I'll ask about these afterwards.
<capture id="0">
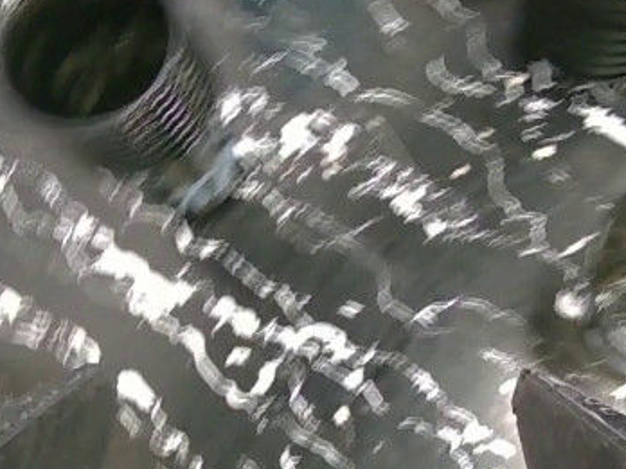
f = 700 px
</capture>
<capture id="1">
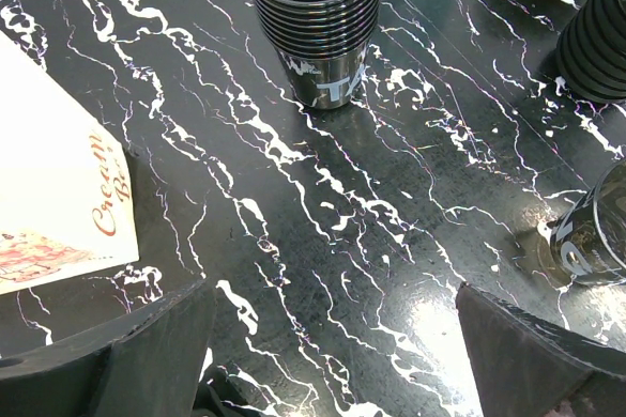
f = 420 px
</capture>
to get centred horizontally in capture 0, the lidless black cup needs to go right.
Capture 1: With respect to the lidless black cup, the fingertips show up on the left side of the frame.
